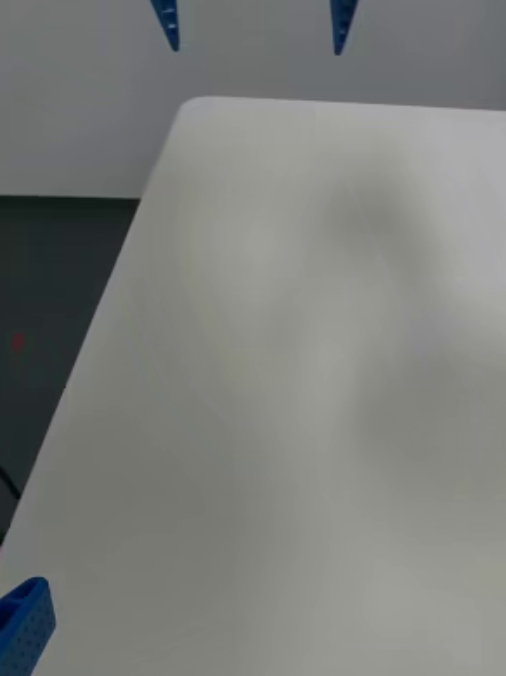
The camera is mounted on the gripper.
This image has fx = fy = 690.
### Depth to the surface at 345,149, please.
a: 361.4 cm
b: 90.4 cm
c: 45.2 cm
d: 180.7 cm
b

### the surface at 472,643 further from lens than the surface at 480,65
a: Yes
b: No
b

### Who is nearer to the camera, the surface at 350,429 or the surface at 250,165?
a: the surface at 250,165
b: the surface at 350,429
b

